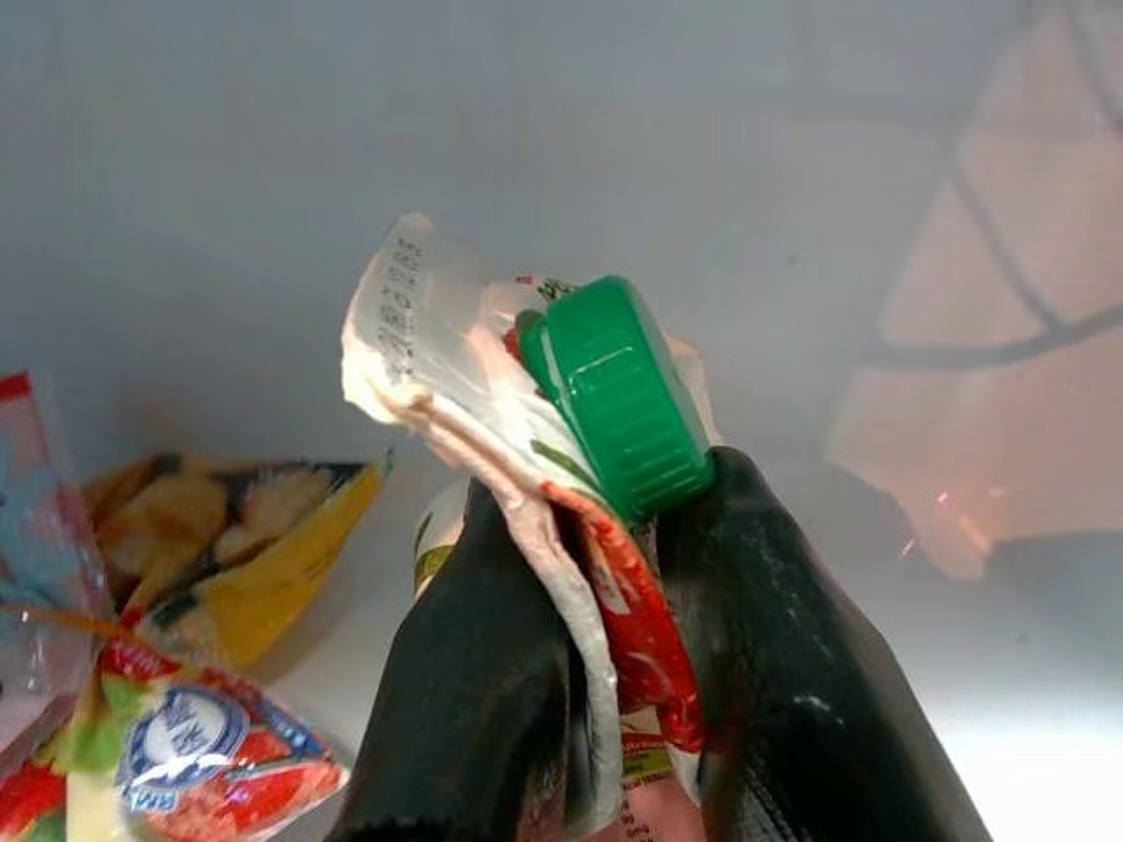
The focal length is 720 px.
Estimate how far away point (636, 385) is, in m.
0.073
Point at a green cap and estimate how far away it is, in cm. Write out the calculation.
Position in the image: (599, 355)
Edges: (566, 297), (674, 504)
Span in the image = sqrt((674 - 566)^2 + (504 - 297)^2) = 233 px
Physical span ≈ 2.6 cm
Distance = focal length * physical span / span in the image = 720 * 2.6 / 233 = 8.0 cm
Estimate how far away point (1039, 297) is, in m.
0.198
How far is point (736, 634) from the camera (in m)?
0.061
